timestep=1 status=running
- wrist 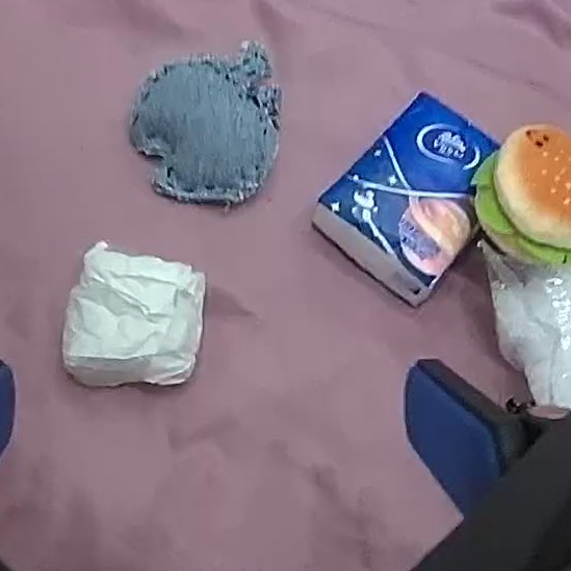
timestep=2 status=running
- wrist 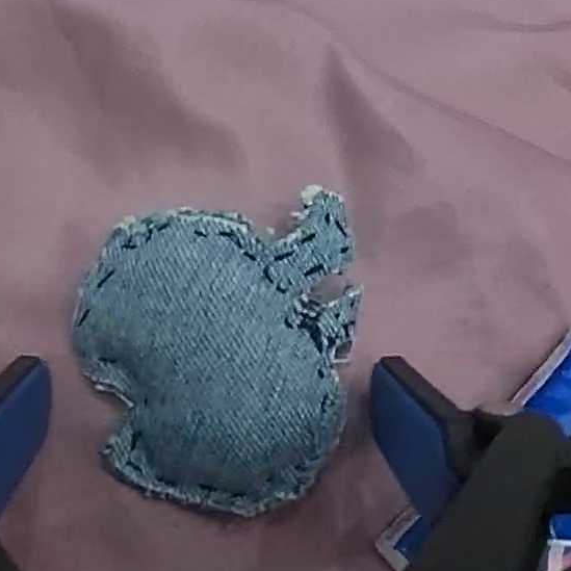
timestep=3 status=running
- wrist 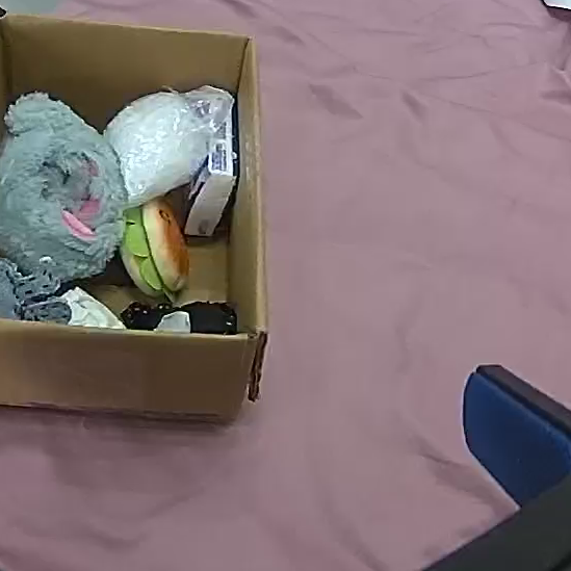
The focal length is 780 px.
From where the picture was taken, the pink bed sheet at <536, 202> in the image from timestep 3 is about 19.5 in away.
